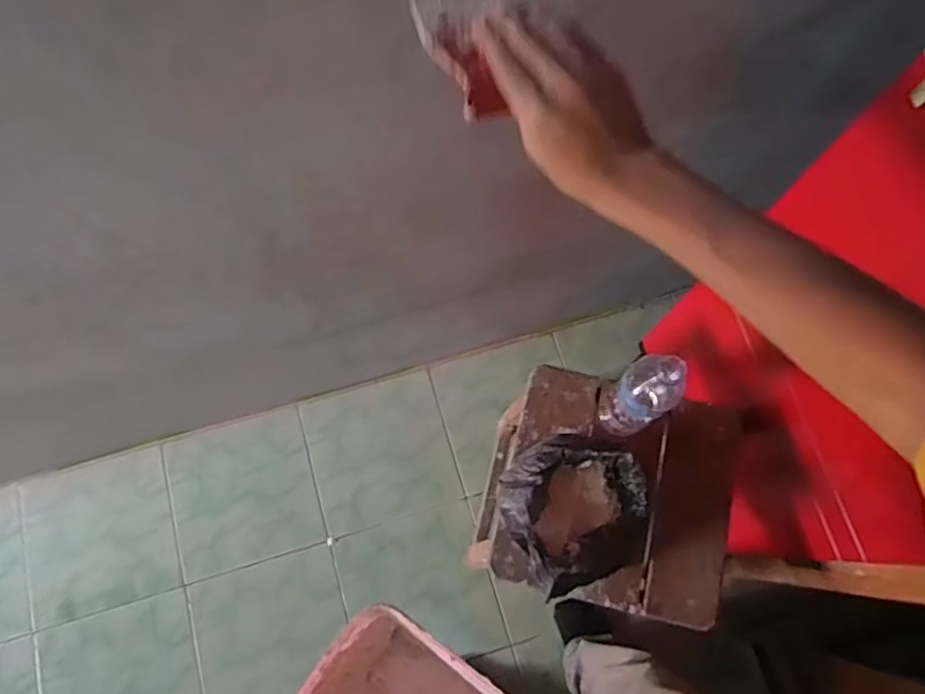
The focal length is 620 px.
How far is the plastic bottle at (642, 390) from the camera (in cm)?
77.6
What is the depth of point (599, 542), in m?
0.678
